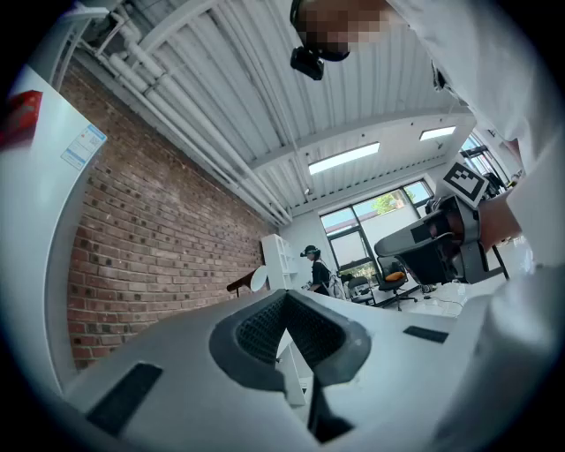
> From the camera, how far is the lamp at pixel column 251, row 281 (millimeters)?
664
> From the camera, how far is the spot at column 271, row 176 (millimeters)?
2313
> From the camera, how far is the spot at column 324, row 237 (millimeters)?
3098
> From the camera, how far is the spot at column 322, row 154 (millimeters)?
2079
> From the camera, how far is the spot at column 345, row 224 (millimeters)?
3282
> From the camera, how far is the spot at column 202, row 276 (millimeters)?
983
